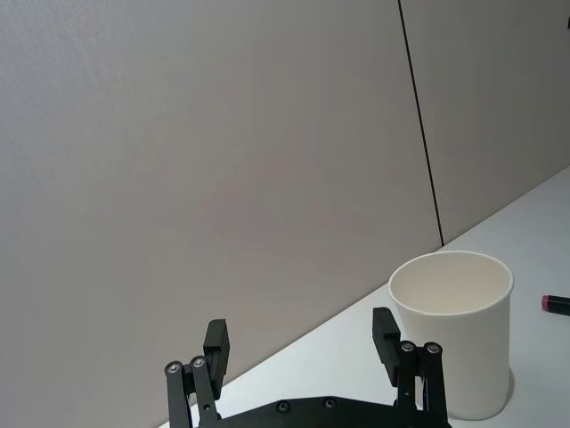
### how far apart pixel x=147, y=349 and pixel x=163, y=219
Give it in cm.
13.7

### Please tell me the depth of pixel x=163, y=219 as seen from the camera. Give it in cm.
35.0

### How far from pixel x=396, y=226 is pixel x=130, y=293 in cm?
35.3

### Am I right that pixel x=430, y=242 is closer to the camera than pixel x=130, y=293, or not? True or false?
false

